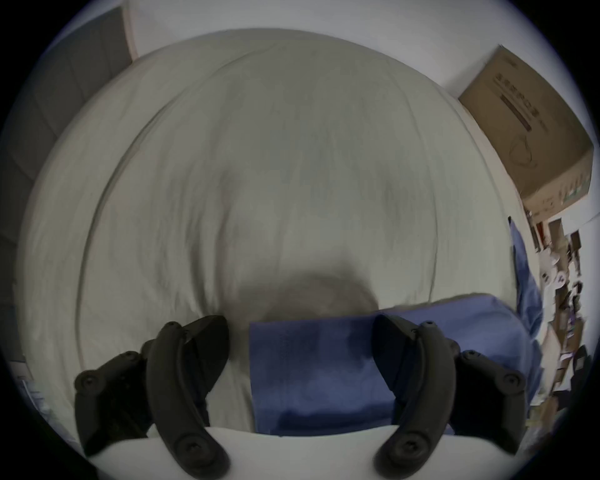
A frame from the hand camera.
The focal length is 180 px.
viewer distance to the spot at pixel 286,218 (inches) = 3.5
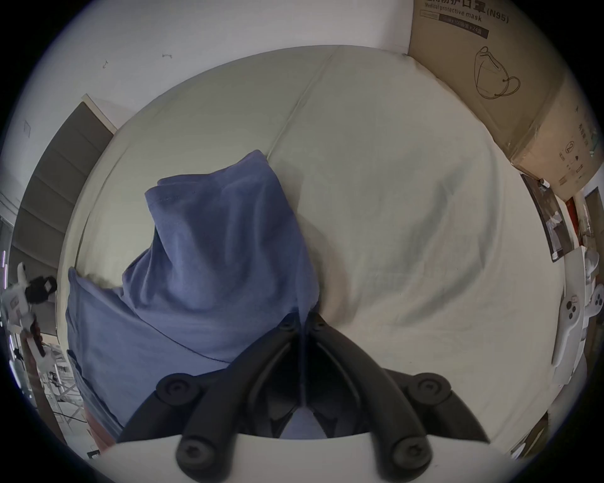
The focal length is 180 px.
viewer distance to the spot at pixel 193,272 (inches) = 5.0
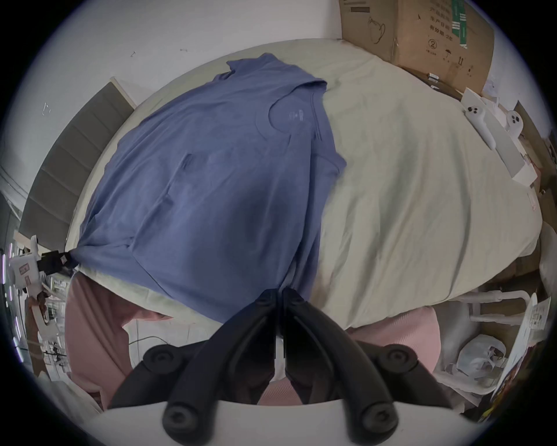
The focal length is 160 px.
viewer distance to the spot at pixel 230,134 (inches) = 8.1
